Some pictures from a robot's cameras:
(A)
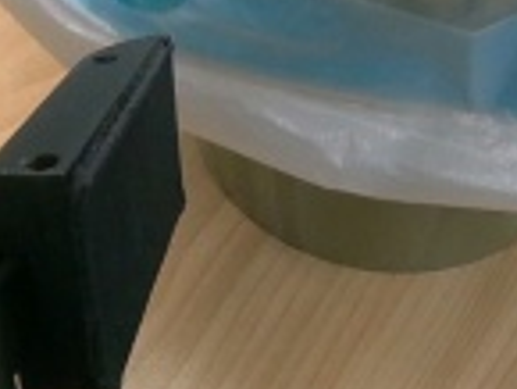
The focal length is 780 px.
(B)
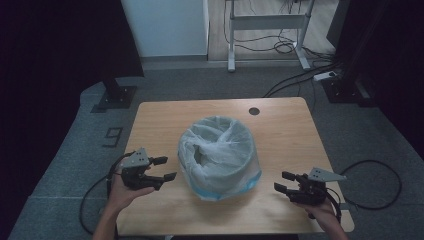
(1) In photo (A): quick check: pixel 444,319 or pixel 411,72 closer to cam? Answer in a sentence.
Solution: That would be pixel 411,72.
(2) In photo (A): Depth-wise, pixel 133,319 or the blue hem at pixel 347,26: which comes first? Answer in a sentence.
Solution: That would be pixel 133,319.
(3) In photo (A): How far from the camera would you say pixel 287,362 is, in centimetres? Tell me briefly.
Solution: 26.4 cm.
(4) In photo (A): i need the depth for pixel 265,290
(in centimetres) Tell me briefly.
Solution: Looks like 27.9 cm.
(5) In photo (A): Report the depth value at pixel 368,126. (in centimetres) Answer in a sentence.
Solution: The camera is 17.9 cm from pixel 368,126.
